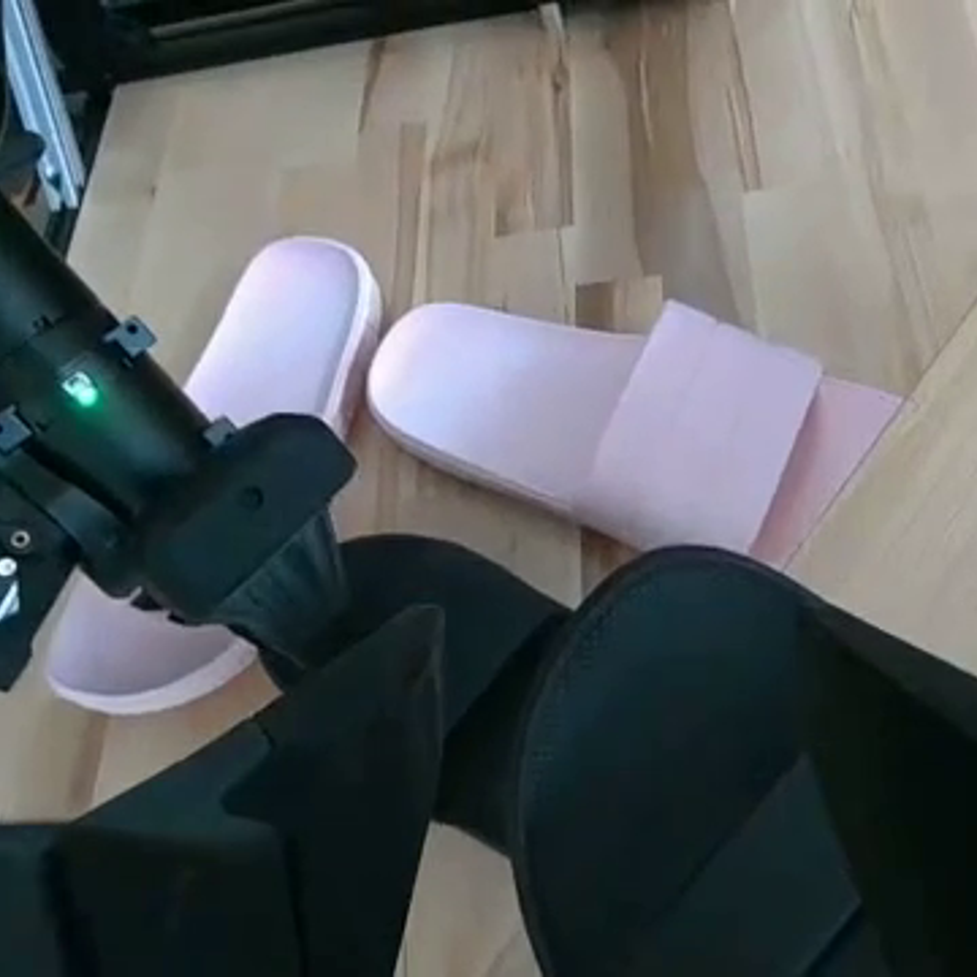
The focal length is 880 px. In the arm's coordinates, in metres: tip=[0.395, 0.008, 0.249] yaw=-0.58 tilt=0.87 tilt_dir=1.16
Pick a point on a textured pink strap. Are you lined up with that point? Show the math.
Textured pink strap: pixel (704, 430)
Going straight down, the gripper lands at: (685, 775)
Gap right in the picture ≈ 0.011 m
Gap up in the picture ≈ 0.148 m
Picture right, in the arm's axes = (cos(yaw), sin(yaw)) = (cos(-0.58), sin(-0.58)) = (0.836, -0.548)
Picture up, in the arm's axes = (-sin(yaw), cos(yaw)) = (0.548, 0.836)
Move = gap right · picture right + gap up · picture up = 0.011 · (0.836, -0.548) + 0.148 · (0.548, 0.836) = (0.090, 0.118) m
New position = tip + move = (0.395, 0.008) + (0.090, 0.118) = (0.485, 0.126) m
Distance to move = √(0.090² + 0.118²) = 0.148 m
Lined up (within 0.02 m)? 0.148 ≥ 0.02, so no
